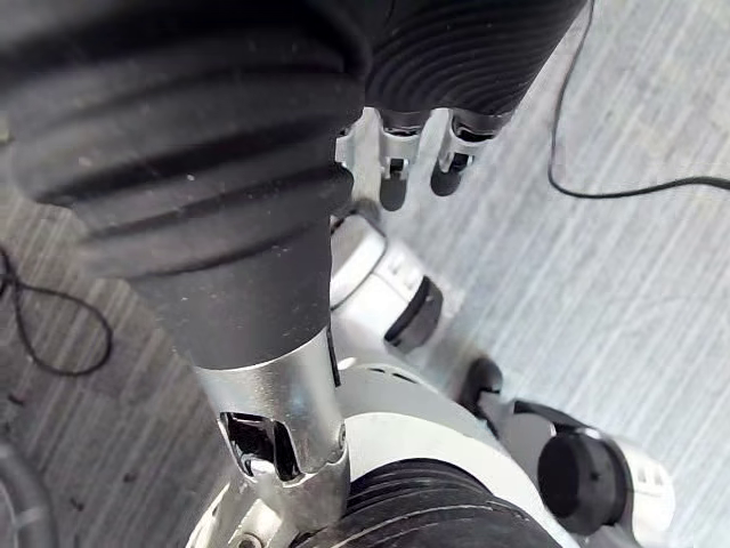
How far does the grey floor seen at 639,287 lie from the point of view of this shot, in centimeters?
It's roughly 69.8 cm from the lens.
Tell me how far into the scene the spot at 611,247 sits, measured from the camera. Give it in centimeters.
Depth: 67.8 cm.
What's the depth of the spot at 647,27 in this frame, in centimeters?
Roughly 64.0 cm.
